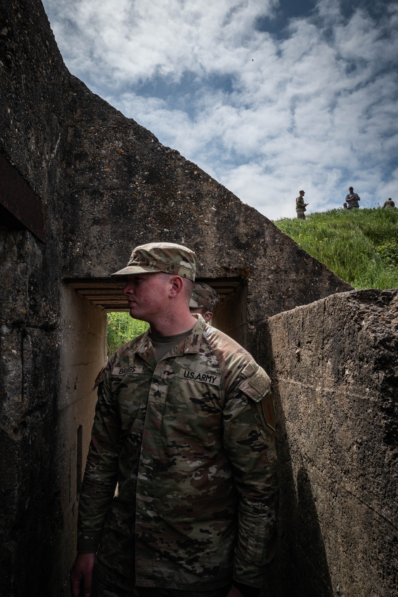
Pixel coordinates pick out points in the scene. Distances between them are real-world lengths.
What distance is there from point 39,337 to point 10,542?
1031 millimetres

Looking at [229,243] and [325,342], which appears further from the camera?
[229,243]

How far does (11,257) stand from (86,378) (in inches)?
82.9

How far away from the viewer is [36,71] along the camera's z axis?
2.26m

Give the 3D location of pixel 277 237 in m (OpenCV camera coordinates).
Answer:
(0.61, -0.47, 3.06)

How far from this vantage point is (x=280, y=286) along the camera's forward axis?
9.90 ft

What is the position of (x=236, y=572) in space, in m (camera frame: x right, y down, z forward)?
(0.15, 1.07, 1.54)

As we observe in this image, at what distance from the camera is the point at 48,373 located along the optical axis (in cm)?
246

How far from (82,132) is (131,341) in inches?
70.4

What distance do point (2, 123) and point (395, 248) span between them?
19.4 ft

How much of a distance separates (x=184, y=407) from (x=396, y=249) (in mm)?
5549

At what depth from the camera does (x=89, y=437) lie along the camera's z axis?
4289 millimetres

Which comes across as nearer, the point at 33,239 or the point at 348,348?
the point at 348,348

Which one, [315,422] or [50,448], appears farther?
[50,448]

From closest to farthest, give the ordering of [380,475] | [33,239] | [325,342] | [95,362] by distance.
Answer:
[380,475] → [325,342] → [33,239] → [95,362]

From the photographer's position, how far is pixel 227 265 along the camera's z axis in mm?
2973

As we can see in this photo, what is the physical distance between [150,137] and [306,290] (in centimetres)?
168

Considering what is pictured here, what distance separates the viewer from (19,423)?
1993mm

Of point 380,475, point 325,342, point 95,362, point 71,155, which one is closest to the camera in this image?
point 380,475

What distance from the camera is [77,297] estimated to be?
347 cm

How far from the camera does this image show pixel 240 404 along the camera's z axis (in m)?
1.62

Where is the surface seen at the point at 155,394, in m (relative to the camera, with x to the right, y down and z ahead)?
(-0.19, 0.42, 1.72)

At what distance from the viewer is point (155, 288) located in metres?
1.87
